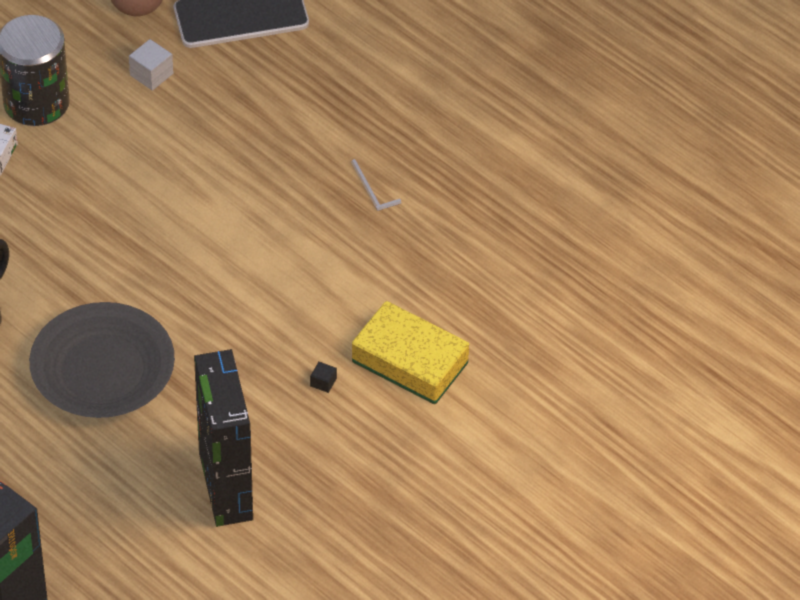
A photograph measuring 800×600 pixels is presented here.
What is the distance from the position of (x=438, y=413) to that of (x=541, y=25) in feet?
1.849

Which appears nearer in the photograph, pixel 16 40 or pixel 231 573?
pixel 231 573

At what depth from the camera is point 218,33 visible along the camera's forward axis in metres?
3.947

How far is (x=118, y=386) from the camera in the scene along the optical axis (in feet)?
11.949

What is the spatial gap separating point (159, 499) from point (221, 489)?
0.322 feet

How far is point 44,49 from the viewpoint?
3790 millimetres

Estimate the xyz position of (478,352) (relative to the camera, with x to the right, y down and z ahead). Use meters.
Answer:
(0.083, 0.056, 3.682)

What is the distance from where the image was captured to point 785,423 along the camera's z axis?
363.1 cm

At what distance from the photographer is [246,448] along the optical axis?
3.443m

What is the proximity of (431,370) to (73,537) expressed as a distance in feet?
1.350

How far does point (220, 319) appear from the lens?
3.704 metres

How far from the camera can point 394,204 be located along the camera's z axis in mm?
3801

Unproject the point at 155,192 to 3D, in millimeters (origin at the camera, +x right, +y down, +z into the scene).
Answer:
(-268, -118, 3811)

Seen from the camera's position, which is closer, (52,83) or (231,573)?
(231,573)

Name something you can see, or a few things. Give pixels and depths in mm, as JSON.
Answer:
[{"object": "cube", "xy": [323, 377], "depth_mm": 3632}, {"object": "hex key", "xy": [371, 192], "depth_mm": 3809}]

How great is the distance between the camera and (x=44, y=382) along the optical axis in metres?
3.629

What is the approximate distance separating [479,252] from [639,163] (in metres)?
0.220

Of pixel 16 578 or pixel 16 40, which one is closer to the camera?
pixel 16 578
